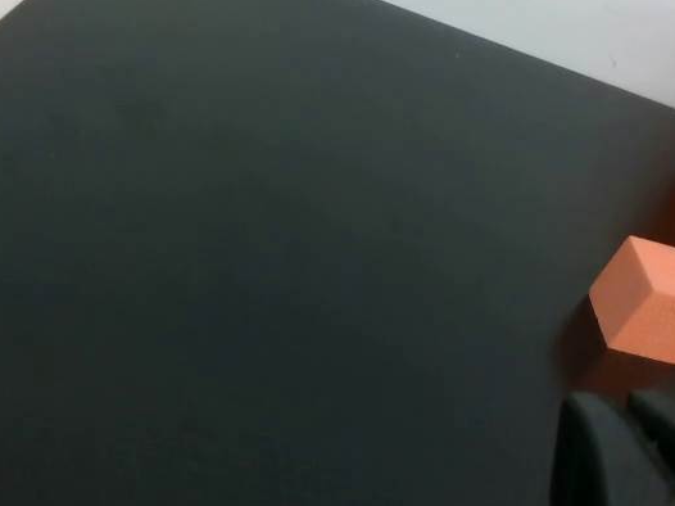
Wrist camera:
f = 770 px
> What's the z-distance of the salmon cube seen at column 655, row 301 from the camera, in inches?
12.8 inches.
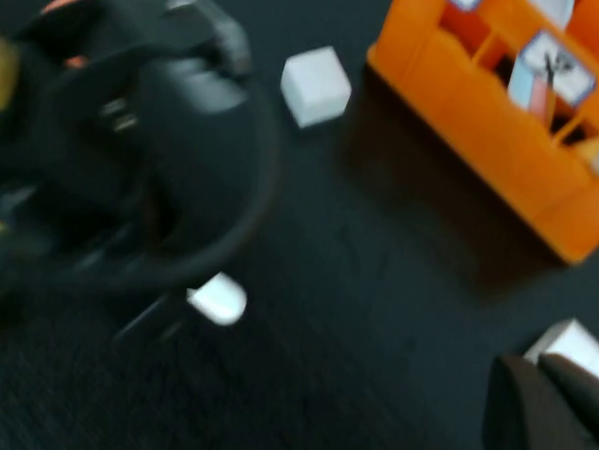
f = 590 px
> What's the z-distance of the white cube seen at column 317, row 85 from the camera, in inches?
15.2 inches.
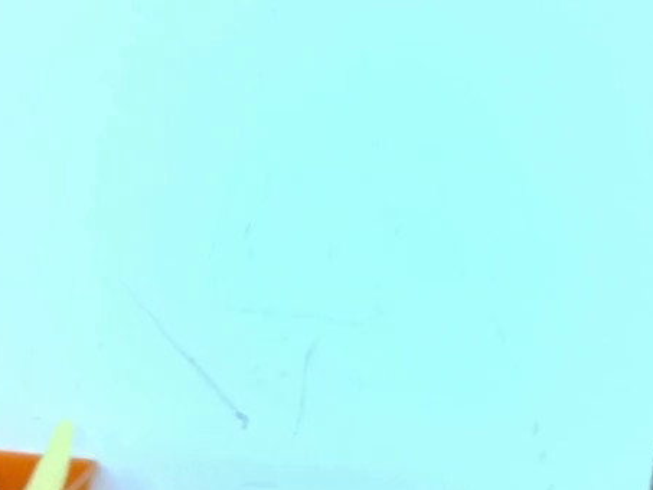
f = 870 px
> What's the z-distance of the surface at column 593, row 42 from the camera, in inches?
23.0 inches.
